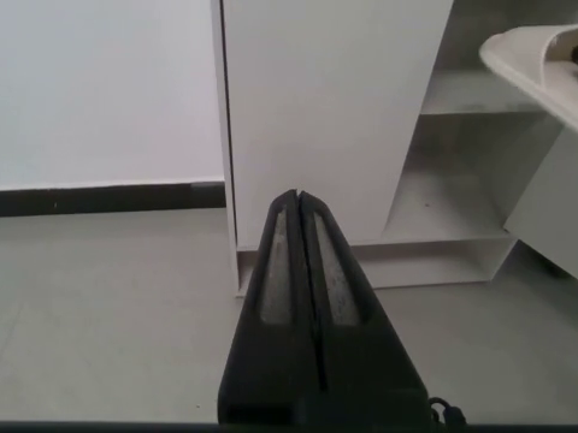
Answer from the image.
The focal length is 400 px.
Prompt: please estimate depth for point (x=305, y=178)
1) 47.7 centimeters 2) 24.2 centimeters
Response: 1)

Prompt: Which is closer: point (x=288, y=84), point (x=202, y=147)?
1) point (x=202, y=147) 2) point (x=288, y=84)
Response: 2)

Prompt: Distance of point (x=188, y=340) from the lens?
1) 57.6 centimeters 2) 132.0 centimeters 3) 87.2 centimeters
Response: 1)

Prompt: depth from camera for point (x=383, y=236)
1) 58.0 centimeters 2) 37.4 centimeters 3) 15.5 centimeters 4) 24.1 centimeters
Response: 1)

Prompt: What's the range from the camera to point (x=353, y=212)?
1) 249.8 centimeters 2) 543.2 centimeters 3) 52.8 centimeters 4) 114.8 centimeters
Response: 3)

